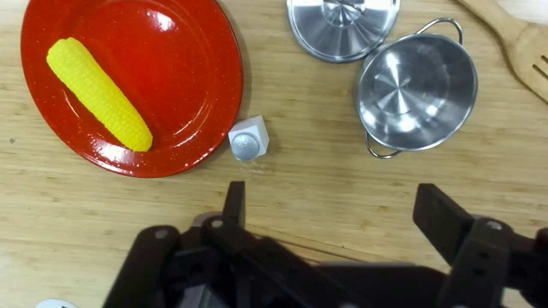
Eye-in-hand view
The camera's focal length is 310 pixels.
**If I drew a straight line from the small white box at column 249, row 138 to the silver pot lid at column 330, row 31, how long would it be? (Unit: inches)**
6.1

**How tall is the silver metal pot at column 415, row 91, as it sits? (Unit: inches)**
2.4

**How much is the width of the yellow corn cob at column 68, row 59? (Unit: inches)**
1.6

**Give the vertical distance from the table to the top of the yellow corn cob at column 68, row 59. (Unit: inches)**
2.3

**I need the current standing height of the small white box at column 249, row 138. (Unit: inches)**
2.8

